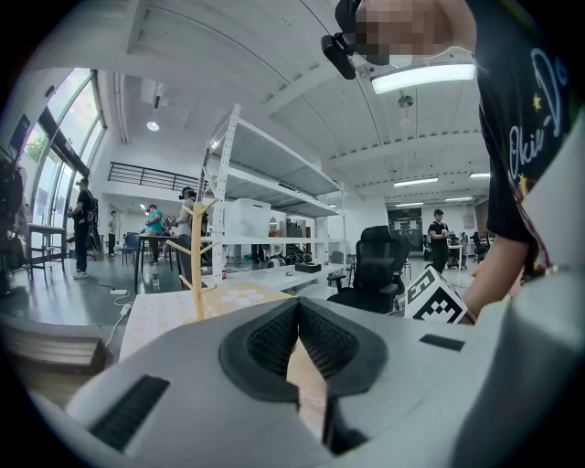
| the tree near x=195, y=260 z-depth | 27.6 cm |
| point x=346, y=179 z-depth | 386.9 cm |
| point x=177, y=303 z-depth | 39.8 cm |
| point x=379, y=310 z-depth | 89.8 cm |
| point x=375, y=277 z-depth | 120.9 cm |
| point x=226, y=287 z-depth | 63.9 cm |
